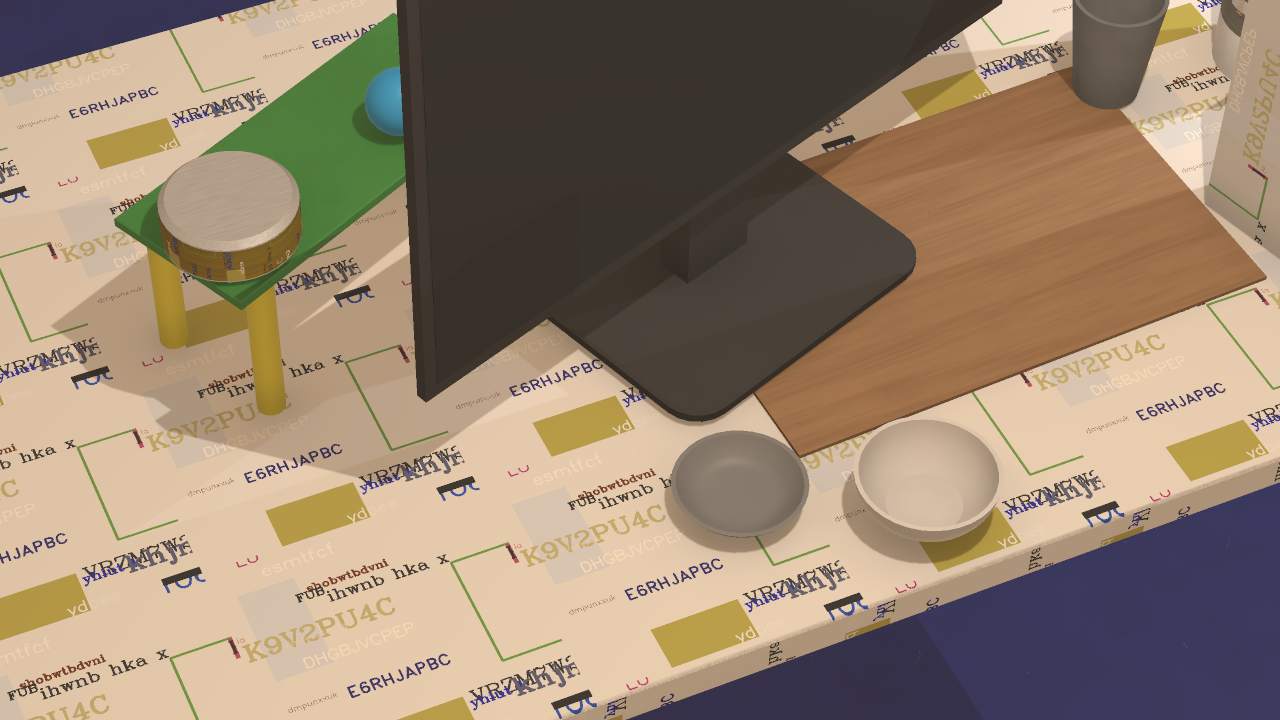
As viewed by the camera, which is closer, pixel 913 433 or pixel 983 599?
pixel 913 433

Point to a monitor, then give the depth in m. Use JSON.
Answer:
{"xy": [638, 161], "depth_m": 1.874}

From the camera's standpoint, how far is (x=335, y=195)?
6.292 ft

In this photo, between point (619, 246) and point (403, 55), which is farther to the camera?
point (619, 246)

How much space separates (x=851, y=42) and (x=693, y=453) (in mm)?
285

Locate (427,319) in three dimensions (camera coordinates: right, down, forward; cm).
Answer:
(-12.3, -2.3, 180.3)

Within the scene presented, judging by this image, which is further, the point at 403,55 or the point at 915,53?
the point at 915,53

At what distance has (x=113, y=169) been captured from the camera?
210.3 cm

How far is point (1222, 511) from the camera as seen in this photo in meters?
2.824

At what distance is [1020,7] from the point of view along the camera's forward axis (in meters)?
2.231

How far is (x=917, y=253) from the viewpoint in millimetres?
2060

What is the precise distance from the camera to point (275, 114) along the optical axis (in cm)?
196.5

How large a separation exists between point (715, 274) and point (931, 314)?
0.143m

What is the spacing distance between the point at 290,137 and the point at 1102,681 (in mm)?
1052

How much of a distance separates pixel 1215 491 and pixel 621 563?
1.238ft

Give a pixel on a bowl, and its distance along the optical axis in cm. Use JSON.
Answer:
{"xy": [740, 483], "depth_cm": 192.2}

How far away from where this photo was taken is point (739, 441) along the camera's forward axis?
6.344 ft

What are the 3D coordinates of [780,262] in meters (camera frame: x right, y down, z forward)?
(0.092, -0.064, 2.038)

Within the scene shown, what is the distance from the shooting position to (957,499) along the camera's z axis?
191.7cm
